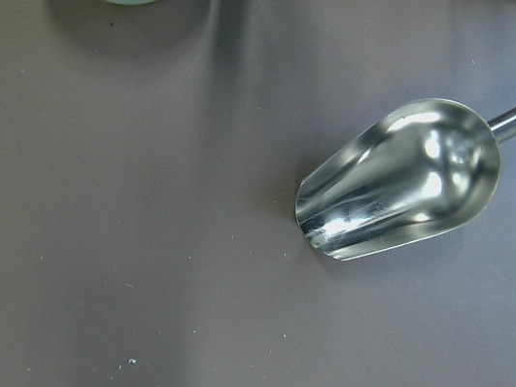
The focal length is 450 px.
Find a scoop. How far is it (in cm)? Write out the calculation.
Location: (419, 174)
Endpoints: (403, 107), (444, 231)
Apparent size = √((444 - 403)² + (231 - 107)²) = 131 px
Actual size ≈ 9.7 cm
Depth = focal length · actual size / apparent size = 450 · 9.7 / 131 = 33.3 cm
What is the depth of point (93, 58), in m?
0.364
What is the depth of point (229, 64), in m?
0.366
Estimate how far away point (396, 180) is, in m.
0.335
